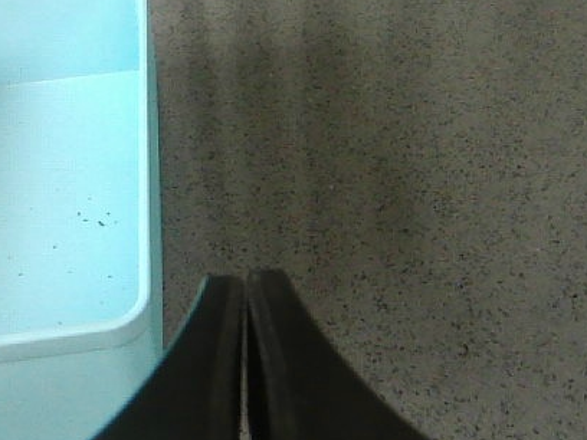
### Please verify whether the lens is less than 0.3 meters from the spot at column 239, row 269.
No.

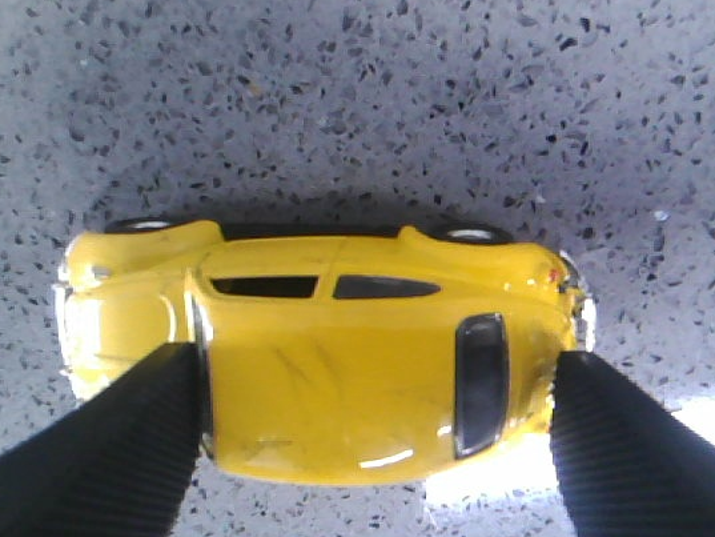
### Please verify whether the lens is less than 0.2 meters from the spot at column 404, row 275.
Yes.

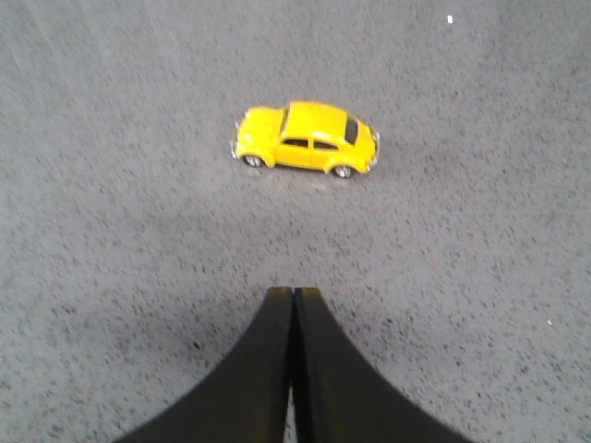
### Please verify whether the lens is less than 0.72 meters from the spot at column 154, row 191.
Yes.

